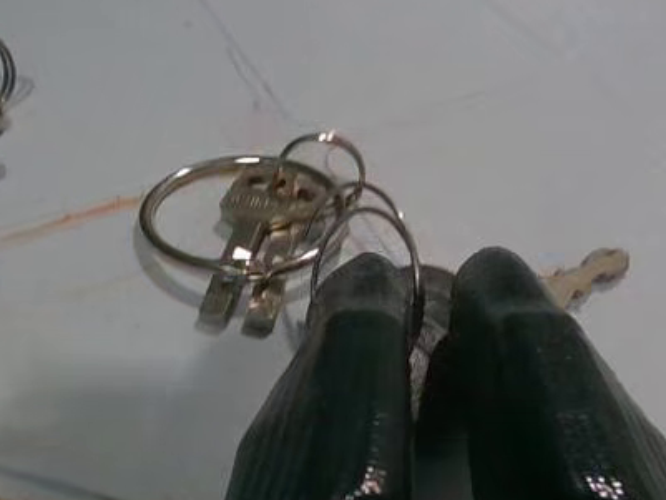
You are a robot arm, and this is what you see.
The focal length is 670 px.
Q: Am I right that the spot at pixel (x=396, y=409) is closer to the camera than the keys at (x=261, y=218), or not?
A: Yes
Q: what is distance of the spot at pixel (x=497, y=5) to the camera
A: Approx. 24.2 cm
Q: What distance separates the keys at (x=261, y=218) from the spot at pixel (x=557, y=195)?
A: Approx. 7.0 cm
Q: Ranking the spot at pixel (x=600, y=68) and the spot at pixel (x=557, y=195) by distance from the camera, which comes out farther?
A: The spot at pixel (x=600, y=68)
